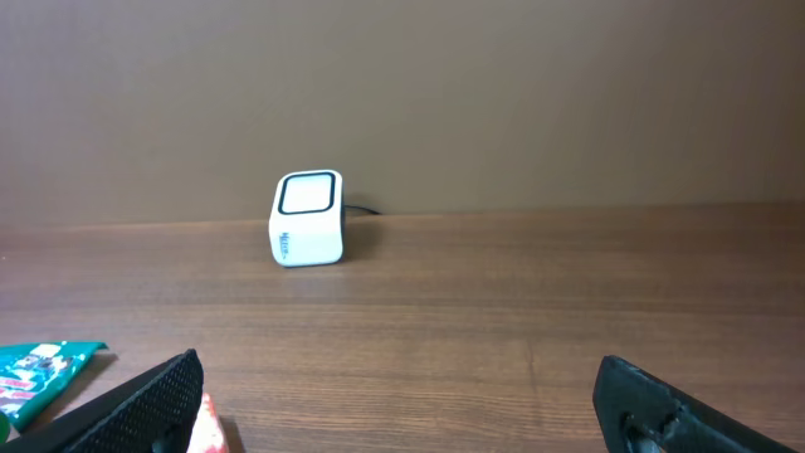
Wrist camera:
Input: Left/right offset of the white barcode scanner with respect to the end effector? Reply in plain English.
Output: From here, 0.116 m left.
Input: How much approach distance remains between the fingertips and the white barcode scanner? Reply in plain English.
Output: Roughly 0.387 m ahead of the tips.
